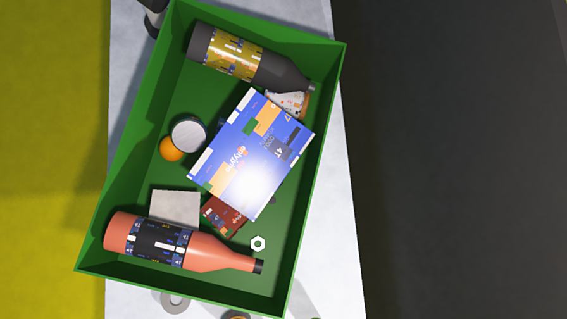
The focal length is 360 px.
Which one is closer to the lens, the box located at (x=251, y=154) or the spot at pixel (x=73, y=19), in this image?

The box located at (x=251, y=154)

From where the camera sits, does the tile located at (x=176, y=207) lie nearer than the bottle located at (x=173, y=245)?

No

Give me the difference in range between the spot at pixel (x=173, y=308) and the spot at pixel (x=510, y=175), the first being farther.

Roughly 34.0 centimetres

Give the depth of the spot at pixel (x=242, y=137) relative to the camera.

Roughly 75.9 centimetres

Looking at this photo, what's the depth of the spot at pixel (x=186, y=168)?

Roughly 93.0 centimetres

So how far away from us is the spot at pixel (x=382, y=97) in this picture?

Roughly 93.4 centimetres

